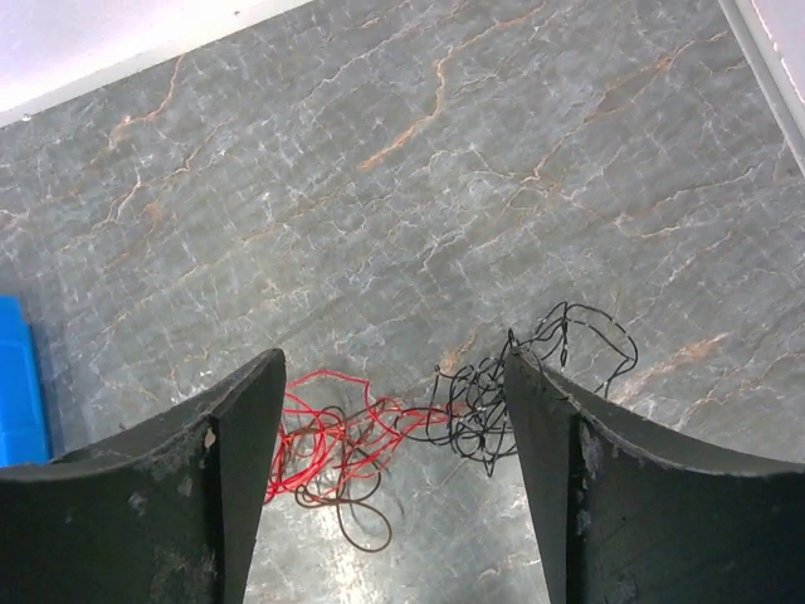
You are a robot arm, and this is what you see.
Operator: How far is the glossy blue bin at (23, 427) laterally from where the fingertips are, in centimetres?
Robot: Left by 28.0 cm.
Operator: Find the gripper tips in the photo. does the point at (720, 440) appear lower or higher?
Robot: Lower.
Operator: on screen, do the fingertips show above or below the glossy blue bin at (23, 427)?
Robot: Above.
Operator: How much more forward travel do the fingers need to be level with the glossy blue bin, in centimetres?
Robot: 8.2 cm.
